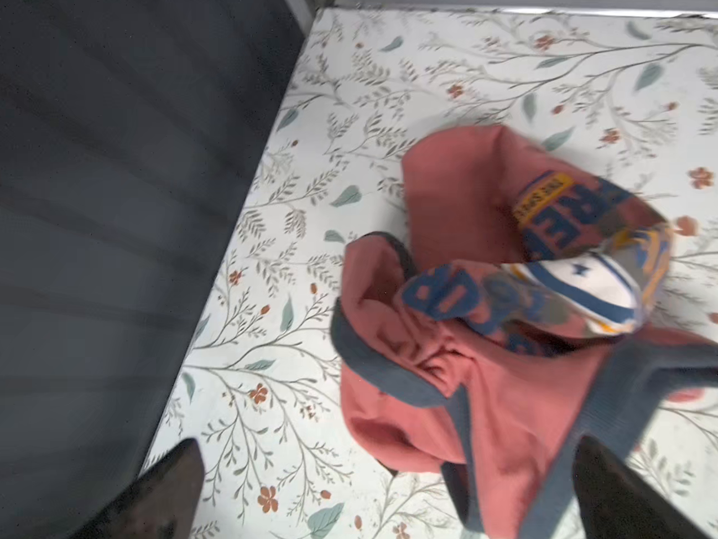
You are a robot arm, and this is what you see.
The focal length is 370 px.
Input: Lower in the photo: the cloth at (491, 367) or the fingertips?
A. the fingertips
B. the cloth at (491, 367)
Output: A.
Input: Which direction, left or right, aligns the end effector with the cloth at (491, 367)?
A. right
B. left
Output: A.
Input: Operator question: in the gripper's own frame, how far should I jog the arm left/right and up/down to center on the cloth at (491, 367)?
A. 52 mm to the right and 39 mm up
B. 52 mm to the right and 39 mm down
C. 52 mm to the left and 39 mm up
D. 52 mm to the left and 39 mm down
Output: B.
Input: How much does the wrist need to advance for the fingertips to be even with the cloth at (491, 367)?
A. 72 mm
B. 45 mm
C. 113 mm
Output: A.
